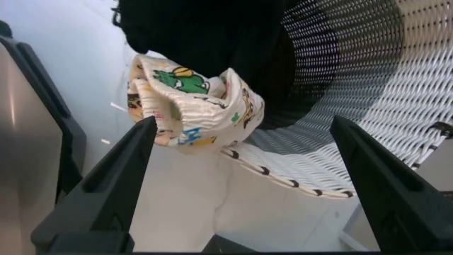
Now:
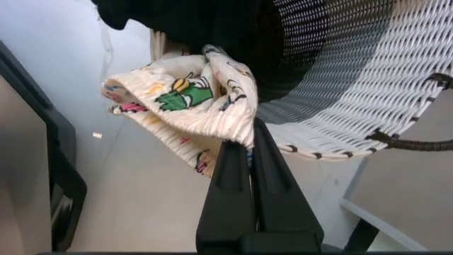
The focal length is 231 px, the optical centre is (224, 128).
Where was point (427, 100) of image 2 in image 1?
[429, 147]
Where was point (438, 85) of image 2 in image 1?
[441, 134]
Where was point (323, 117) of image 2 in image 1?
[327, 152]
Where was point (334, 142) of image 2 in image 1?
[335, 179]
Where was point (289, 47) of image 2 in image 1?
[300, 78]
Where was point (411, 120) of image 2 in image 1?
[413, 165]
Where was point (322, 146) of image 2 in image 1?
[323, 183]
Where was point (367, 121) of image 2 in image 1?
hidden
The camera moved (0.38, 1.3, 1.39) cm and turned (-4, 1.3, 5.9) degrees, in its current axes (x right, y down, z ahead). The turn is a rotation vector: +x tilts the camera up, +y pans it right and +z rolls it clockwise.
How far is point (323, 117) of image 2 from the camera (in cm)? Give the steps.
Match in image 1: (327, 152)
Lens distortion: small
Without the rotation = (327, 152) rotated by (4, -1.3, -5.9) degrees = (322, 125)
Disparity in y = 125 - 117 = 8 px, too small to triangulate
Depth by eye ≈ 37.3 cm
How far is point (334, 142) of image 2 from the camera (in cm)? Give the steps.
Match in image 1: (335, 179)
Lens distortion: small
Without the rotation = (335, 179) rotated by (4, -1.3, -5.9) degrees = (331, 151)
Disparity in y = 151 - 142 = 9 px, too small to triangulate
Depth by eye ≈ 29.7 cm
